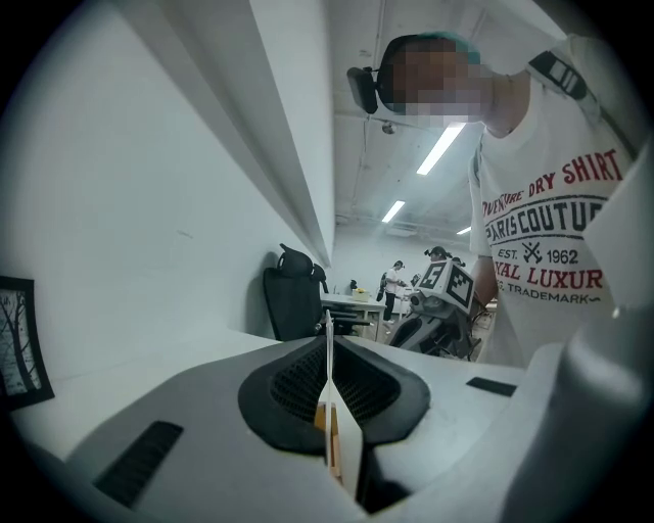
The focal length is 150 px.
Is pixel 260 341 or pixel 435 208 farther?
pixel 435 208

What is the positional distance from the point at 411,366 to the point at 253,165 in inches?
28.25

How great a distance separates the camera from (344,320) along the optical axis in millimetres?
1013

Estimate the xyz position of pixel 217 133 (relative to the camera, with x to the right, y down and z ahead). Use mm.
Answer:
(-307, -353, 299)

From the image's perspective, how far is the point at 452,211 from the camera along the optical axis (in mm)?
3316

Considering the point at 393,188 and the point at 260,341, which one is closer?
the point at 260,341

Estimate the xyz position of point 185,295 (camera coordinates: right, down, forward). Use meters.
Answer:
(-0.350, 0.087, 0.296)

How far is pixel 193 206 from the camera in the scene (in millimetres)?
299

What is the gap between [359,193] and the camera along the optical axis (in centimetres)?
330.0

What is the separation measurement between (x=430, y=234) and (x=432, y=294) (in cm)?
484.5

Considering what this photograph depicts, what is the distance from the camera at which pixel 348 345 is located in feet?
0.31

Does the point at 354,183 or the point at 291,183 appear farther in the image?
the point at 354,183

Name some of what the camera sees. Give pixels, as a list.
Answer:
- holder (322, 420)
- card (329, 373)

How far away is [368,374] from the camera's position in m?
0.07

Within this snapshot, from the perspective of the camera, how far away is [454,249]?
4.00m

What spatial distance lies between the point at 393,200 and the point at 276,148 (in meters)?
3.49

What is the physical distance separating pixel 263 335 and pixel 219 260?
52.1cm

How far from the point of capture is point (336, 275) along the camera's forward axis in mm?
3859
